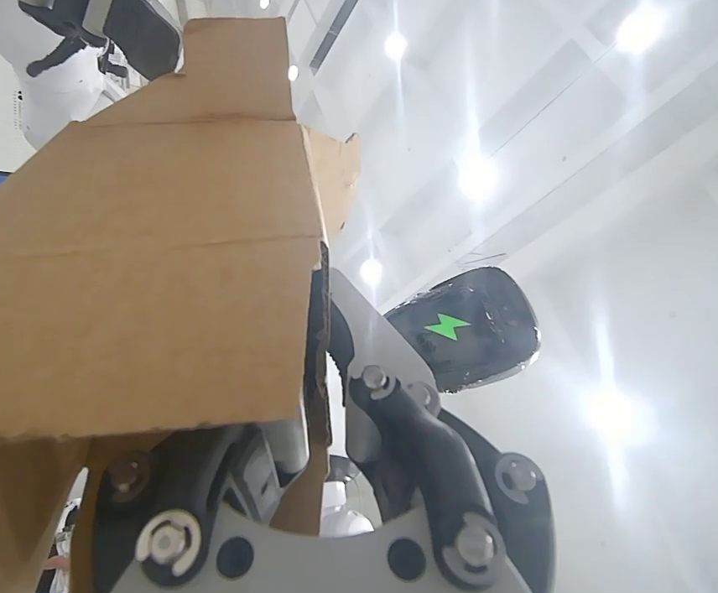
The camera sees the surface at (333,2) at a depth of 212in.
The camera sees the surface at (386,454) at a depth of 3in.
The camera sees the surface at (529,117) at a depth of 173in.
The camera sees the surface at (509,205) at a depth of 183in.
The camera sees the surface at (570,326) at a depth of 166in.
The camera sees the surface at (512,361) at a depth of 22in.
